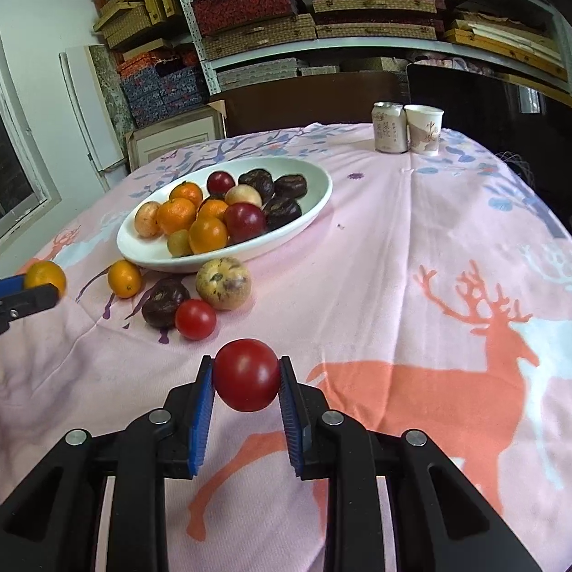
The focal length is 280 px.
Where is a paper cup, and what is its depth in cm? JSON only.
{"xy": [425, 128], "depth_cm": 33.7}
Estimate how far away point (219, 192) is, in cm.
32.5
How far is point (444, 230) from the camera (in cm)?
21.6
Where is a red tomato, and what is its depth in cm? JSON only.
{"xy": [246, 374], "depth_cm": 10.7}
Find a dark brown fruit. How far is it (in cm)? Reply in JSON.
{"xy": [163, 302], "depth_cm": 21.4}
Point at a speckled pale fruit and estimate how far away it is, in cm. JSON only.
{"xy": [222, 283], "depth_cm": 19.8}
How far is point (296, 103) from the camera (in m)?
1.030
